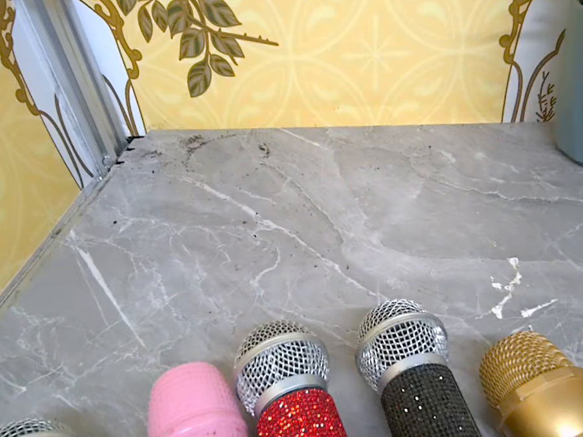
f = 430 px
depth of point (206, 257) The depth is 35.3 cm.
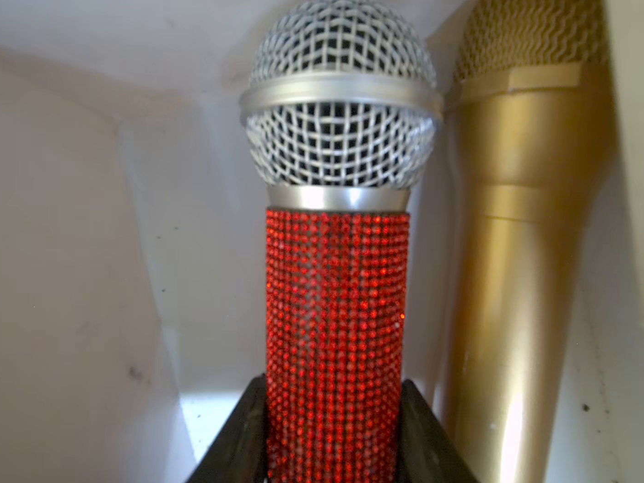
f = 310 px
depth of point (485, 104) The depth is 7.6 cm.
